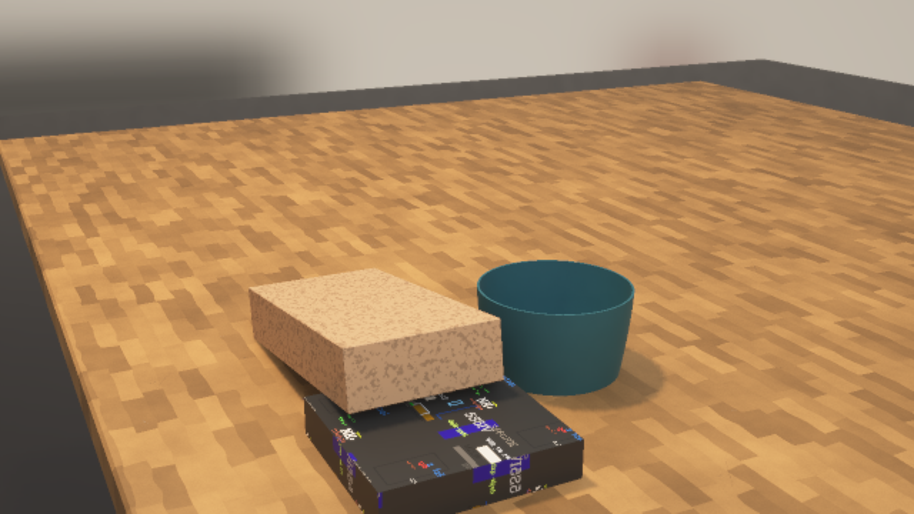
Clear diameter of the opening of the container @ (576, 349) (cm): 9cm
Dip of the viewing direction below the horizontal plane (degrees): 19°
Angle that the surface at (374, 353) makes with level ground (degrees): 81°
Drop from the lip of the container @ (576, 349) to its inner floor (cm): 5cm
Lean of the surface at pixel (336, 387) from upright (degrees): 0°
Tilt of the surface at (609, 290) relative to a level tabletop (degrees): 85°
